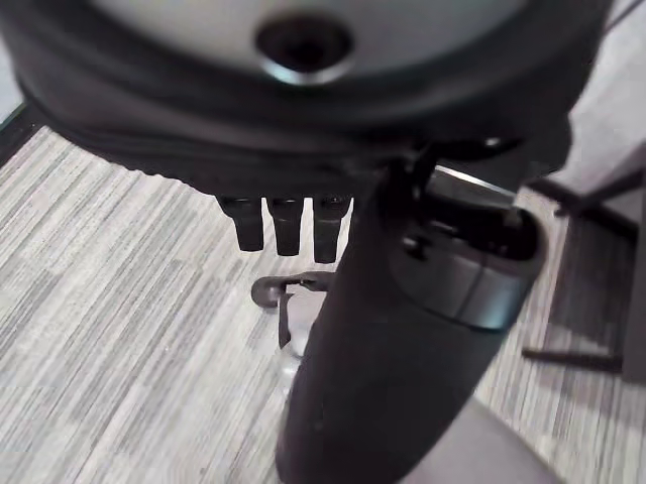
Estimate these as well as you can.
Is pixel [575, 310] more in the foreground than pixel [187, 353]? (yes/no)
no

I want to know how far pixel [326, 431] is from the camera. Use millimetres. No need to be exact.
92

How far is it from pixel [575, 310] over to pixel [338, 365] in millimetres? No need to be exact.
834

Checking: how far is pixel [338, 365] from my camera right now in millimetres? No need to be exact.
78

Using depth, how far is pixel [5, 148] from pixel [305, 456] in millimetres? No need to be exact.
828

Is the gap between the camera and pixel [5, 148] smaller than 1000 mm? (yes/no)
yes

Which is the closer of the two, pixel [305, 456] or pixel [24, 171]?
pixel [305, 456]

